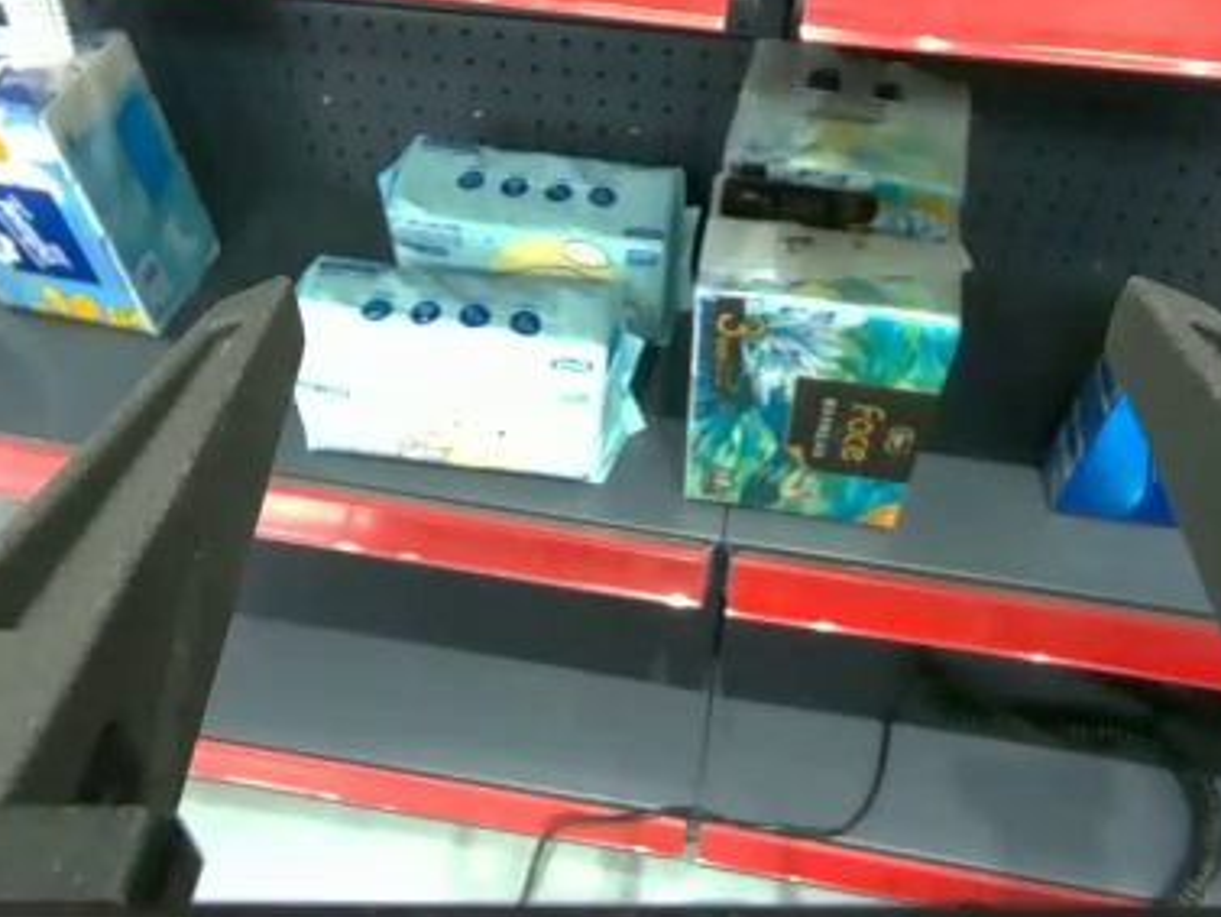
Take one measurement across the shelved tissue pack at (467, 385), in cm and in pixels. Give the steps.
True size ≈ 11.7 cm
Opposite edges: (460, 465), (478, 275)
Apparent size = √((478 - 460)² + (465 - 275)²) = 191 px
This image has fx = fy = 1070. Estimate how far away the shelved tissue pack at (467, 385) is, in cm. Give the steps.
Distance from the camera = focal length · true size / apparent size = 1070 · 11.7 / 191 = 65.5 cm
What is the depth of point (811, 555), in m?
0.63
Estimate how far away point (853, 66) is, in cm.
64.9
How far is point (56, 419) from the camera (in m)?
0.71
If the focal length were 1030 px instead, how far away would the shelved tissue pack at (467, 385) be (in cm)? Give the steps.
Distance from the camera = focal length · true size / apparent size = 1030 · 11.7 / 191 = 63.1 cm
